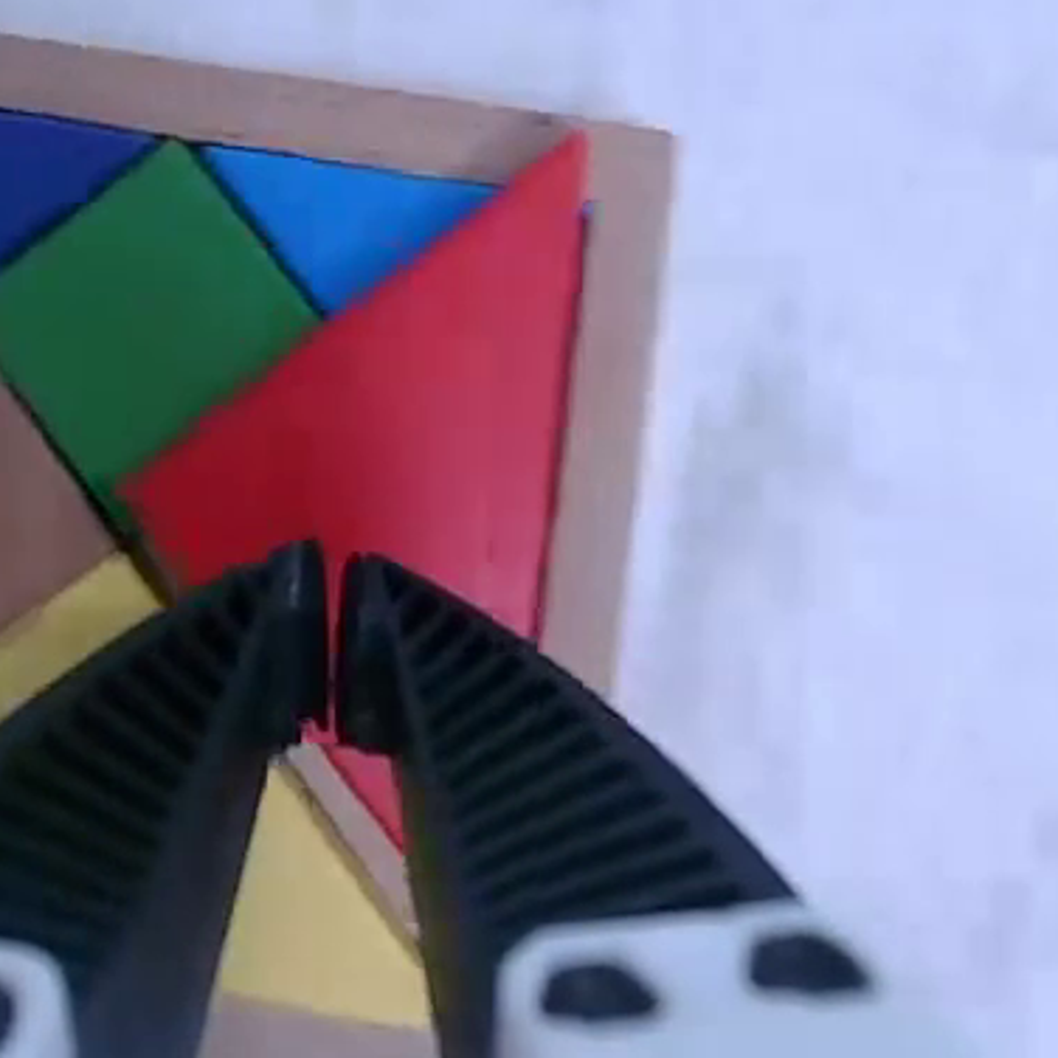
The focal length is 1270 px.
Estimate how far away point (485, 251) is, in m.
0.150
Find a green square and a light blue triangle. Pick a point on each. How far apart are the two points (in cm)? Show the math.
Green square: at (147, 305), depth ≈ 15.3 cm
Light blue triangle: at (341, 226), depth ≈ 15.3 cm
Difference across the image ≈ 2.5 cm
Depth difference = 15.3 − 15.3 = 0.0 cm
Distance = √(difference across the image² + depth difference²) = √(2.5² + 0.0²) = 2.5 cm
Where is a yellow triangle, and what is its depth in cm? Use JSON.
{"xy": [310, 944], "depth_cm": 15.1}
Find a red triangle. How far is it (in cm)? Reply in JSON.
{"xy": [403, 437], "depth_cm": 15.0}
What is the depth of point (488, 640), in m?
0.106
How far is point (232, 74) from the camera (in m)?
0.155
